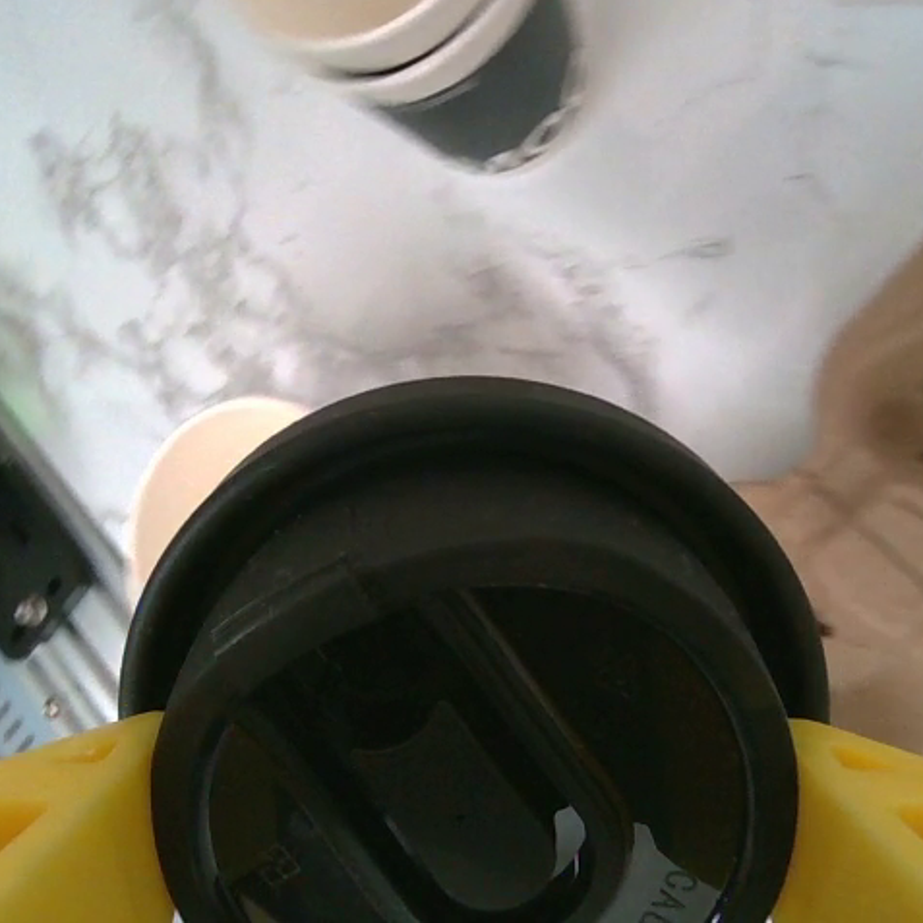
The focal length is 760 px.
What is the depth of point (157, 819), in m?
0.081
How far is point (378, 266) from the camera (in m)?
0.318
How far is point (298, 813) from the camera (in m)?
0.082
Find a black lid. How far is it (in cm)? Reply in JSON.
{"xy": [475, 651], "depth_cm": 7.7}
